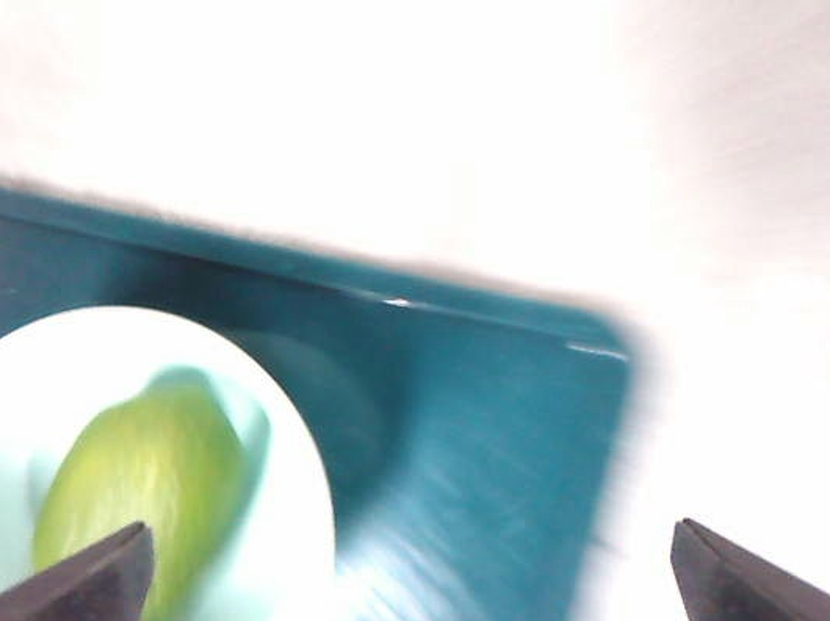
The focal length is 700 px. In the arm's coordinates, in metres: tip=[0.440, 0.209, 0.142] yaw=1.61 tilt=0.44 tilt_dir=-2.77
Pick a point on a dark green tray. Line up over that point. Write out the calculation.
Dark green tray: at (459, 407)
Where the gripper would land: (464, 477)
Gap right in the image ≈ -0.001 m
Gap up in the image ≈ 0.024 m
Image right, in the arm's axes = (cos(yaw), sin(yaw)) = (cos(1.61), sin(1.61)) = (-0.039, 0.999)
Image up, in the arm's axes = (-sin(yaw), cos(yaw)) = (-0.999, -0.039)
Move = gap right × image right + gap up × image up = -0.001 × (-0.039, 0.999) + 0.024 × (-0.999, -0.039) = (-0.024, -0.002) m
New position = tip + move = (0.440, 0.209) + (-0.024, -0.002) = (0.416, 0.207) m
Distance to move = √((-0.024)² + (-0.002)²) = 0.024 m
Lined up already (within 0.02 m)? 0.024 ≥ 0.02, so no
